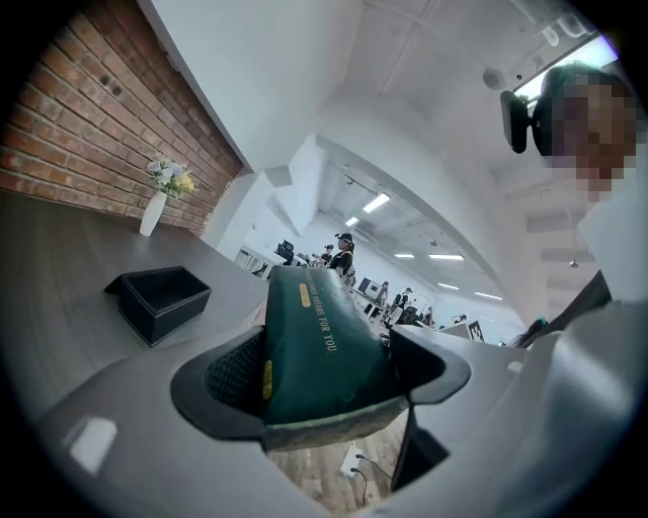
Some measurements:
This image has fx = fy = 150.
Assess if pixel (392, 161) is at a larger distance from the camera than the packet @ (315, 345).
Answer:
Yep
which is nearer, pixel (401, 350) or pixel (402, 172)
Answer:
Pixel (401, 350)
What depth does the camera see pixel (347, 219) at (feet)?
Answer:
16.2 ft
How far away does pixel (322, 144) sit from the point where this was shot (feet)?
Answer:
4.5 ft
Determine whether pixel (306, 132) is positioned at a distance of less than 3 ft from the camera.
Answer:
Nope
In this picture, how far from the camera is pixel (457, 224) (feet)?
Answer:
4.7 ft
